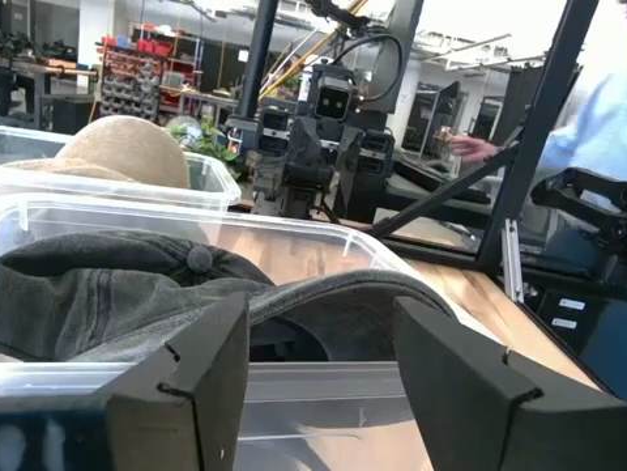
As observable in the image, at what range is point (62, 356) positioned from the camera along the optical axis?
175 mm

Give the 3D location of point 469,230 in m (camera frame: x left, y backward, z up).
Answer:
(-0.294, -0.820, 0.008)

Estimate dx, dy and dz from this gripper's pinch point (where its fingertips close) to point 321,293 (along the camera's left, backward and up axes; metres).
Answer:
(0.001, -0.053, -0.002)

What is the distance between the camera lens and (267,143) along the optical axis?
0.581 meters

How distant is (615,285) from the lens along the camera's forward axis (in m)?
0.729

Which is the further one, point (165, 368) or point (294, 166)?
point (294, 166)

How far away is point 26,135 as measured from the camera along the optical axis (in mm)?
405

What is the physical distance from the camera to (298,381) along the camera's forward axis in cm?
17.2

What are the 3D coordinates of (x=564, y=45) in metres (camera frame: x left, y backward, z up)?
(-0.379, -0.660, 0.287)

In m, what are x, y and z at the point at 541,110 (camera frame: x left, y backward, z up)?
(-0.363, -0.695, 0.199)

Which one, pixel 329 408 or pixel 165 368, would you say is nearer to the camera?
pixel 165 368

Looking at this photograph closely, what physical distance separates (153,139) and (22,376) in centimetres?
31.7

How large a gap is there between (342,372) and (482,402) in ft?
0.367

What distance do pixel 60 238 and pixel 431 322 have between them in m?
0.198

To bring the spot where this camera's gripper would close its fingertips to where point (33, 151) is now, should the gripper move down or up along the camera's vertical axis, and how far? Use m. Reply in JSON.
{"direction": "up", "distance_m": 0.104}

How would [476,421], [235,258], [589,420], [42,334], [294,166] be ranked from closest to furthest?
[589,420] < [476,421] < [42,334] < [235,258] < [294,166]

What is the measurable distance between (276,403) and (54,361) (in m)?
0.098

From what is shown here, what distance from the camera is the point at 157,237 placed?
0.241m

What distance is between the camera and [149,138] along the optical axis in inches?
15.82

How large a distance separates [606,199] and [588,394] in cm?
83.8

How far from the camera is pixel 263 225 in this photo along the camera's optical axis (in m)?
0.303

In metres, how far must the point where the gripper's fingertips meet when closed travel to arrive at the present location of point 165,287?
0.120

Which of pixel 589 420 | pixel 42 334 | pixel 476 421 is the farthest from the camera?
pixel 42 334

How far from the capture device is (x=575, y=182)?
2.452ft

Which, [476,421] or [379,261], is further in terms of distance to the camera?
[379,261]

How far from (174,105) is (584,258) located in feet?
11.660

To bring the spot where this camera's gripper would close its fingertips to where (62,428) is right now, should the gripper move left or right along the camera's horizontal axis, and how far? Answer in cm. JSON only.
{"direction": "left", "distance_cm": 2.5}
